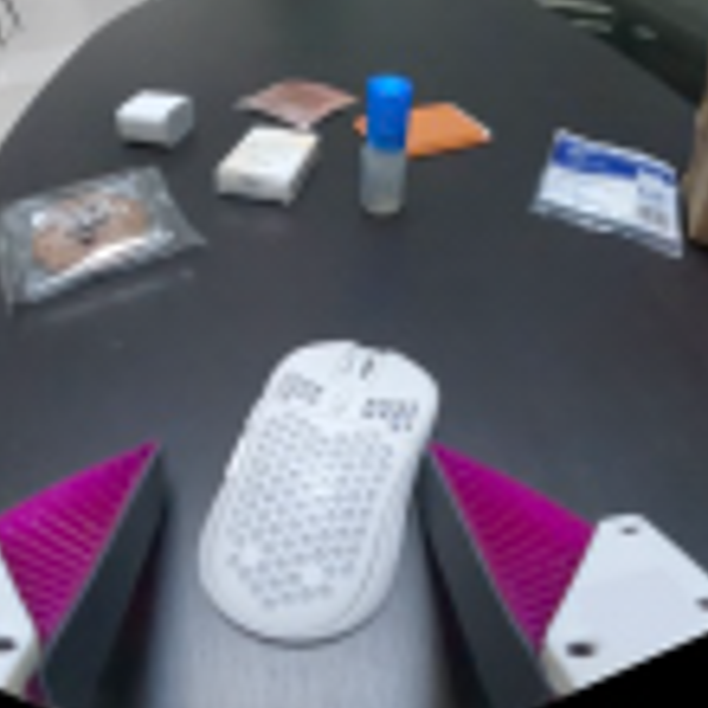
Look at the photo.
Q: How far back from the lens is pixel (93, 112)? No need to be exact.
A: Around 0.42m.
Q: Which lies at the greater depth: pixel (267, 279) or pixel (157, 666)?
A: It would be pixel (267, 279).
Q: What's the camera's distance to pixel (299, 286)? No need to be exact.
A: It's roughly 0.28m from the lens.
Q: Is it pixel (151, 74) or pixel (164, 434) that's farther from the camera?
A: Farther: pixel (151, 74)
Q: Give me the range from the camera to pixel (402, 563). No need to be exact.
A: The camera is 0.19m from pixel (402, 563).
